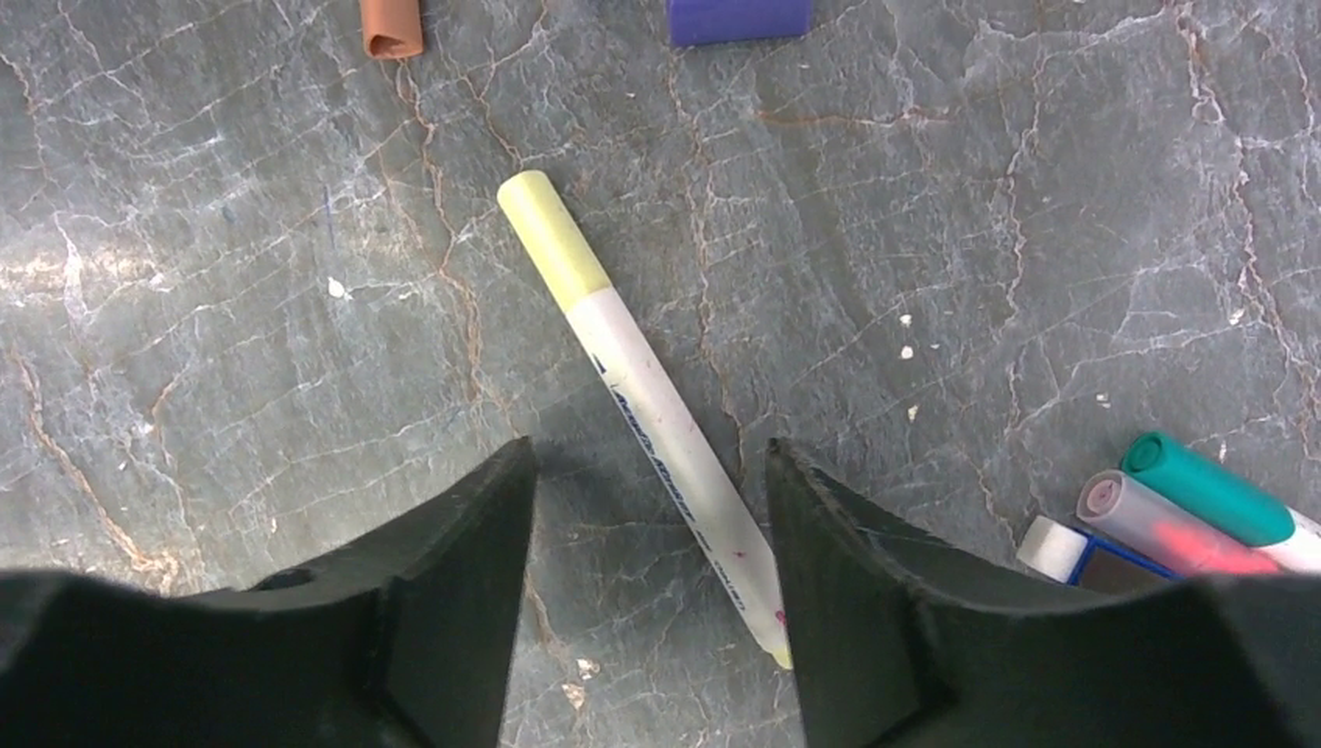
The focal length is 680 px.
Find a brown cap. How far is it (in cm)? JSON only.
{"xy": [382, 35], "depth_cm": 14.5}
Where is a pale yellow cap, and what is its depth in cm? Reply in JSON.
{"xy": [535, 209], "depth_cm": 14.7}
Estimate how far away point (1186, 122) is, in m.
0.146
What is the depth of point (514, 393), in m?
0.156
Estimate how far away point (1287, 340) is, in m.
0.147
